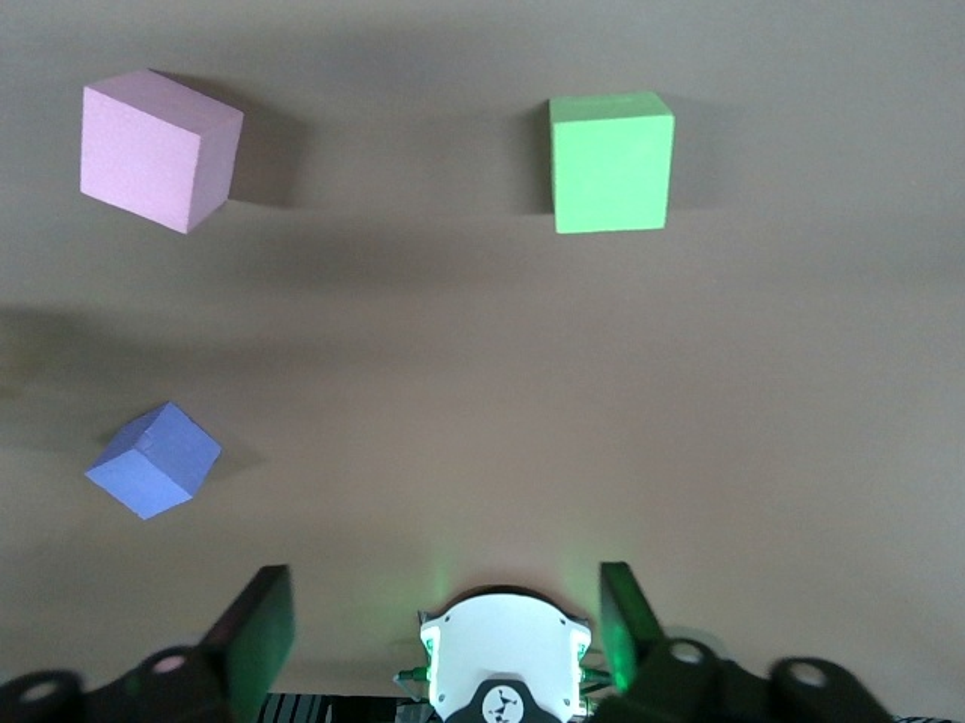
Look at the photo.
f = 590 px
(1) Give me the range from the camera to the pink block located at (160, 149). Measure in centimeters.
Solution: The camera is 30.7 cm from the pink block located at (160, 149).
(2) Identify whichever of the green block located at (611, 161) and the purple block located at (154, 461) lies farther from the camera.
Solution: The purple block is further away.
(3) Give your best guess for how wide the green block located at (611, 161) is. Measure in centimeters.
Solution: My estimate is 6.2 cm.
